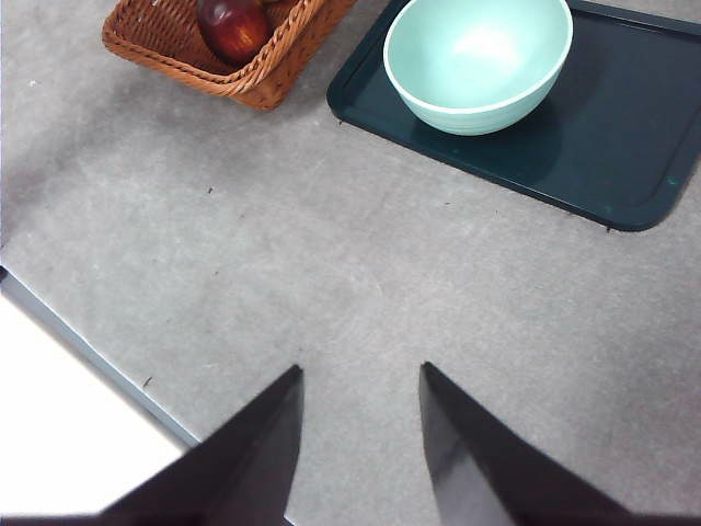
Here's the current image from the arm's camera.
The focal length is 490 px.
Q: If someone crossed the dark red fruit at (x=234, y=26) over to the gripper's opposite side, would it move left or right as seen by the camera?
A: right
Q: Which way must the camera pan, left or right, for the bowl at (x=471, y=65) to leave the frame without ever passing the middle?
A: left
